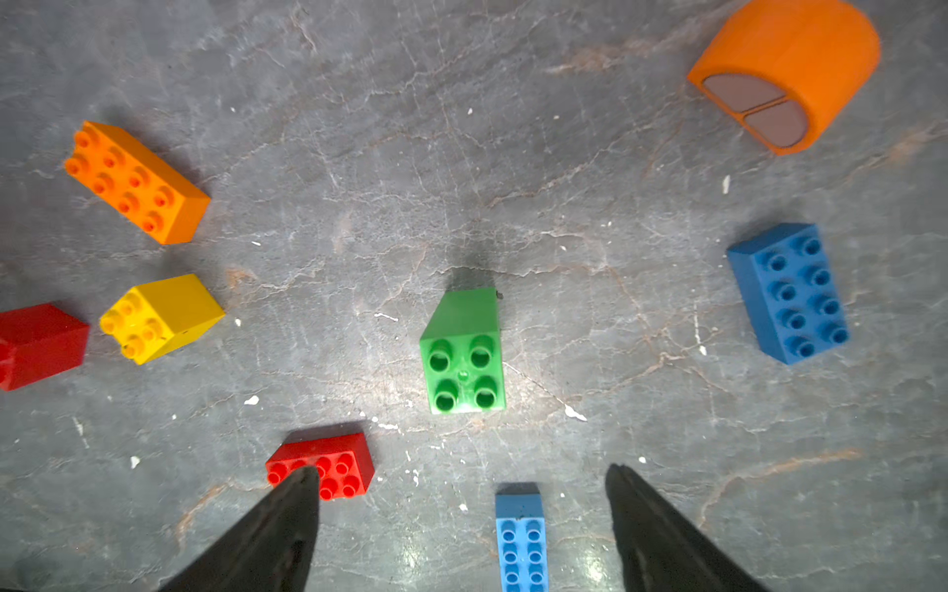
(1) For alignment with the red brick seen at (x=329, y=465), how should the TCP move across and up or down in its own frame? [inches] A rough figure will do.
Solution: left 4 in, down 4 in
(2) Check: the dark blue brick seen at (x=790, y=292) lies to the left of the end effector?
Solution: no
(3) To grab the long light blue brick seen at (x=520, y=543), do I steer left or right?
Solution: right
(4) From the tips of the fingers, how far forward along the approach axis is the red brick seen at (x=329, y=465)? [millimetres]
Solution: 85 mm
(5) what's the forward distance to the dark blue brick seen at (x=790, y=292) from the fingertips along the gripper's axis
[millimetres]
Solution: 92 mm
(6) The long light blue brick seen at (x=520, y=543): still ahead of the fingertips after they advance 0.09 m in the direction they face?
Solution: no
